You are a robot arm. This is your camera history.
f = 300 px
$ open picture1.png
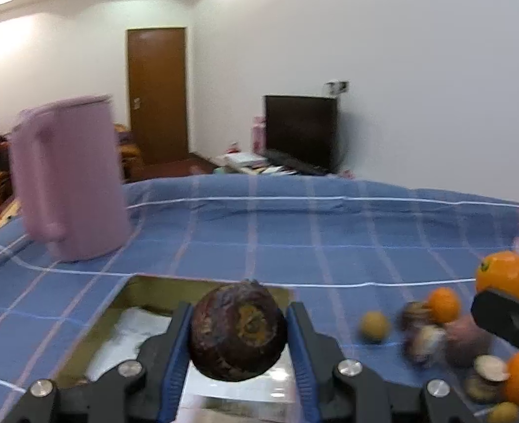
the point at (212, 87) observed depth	348.3 cm
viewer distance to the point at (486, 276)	10.6 cm
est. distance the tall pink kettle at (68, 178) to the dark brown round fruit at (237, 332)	32.8 cm
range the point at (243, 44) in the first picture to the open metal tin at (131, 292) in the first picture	292.1 cm
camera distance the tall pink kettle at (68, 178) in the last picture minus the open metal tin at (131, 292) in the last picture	7.0 cm
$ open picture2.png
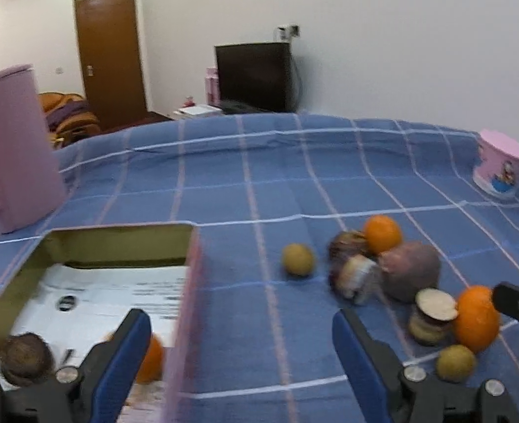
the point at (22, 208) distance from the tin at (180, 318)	32.4 cm
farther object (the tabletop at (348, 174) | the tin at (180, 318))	the tabletop
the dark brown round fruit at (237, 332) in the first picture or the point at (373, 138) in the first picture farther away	the point at (373, 138) in the first picture
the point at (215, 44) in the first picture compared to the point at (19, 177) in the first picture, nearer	the point at (19, 177) in the first picture
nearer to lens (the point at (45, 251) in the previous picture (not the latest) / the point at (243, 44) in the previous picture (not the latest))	the point at (45, 251) in the previous picture (not the latest)
